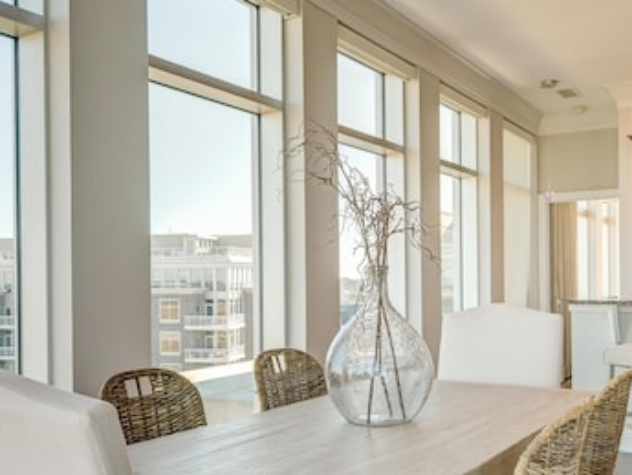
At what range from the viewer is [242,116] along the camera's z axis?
387cm

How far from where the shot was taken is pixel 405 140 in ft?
17.1

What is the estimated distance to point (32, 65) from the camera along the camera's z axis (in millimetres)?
2768

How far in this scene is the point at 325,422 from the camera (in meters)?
2.04

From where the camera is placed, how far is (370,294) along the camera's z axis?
2.06 meters

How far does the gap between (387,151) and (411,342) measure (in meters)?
3.23

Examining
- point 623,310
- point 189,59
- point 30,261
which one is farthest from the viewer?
point 623,310

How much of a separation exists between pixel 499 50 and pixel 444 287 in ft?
6.30

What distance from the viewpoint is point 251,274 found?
391 centimetres

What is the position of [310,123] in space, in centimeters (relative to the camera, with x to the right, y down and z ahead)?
(-3, -63, 403)

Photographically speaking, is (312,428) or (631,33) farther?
(631,33)

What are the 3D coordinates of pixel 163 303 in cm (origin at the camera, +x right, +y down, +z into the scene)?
(-69, 30, 332)

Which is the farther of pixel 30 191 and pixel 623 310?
pixel 623 310

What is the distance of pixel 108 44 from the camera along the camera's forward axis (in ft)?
9.53

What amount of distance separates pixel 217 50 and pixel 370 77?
66.1 inches

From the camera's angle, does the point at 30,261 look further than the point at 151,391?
Yes

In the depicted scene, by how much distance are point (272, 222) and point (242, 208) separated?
0.63 feet

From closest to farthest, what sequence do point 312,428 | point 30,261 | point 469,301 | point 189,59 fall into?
point 312,428 < point 30,261 < point 189,59 < point 469,301

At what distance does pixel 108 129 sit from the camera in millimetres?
2878

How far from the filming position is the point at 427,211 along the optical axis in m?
5.29

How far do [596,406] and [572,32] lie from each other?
169 inches

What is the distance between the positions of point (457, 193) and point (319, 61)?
256 cm

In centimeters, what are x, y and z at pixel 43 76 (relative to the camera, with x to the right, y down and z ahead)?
(-100, -59, 275)
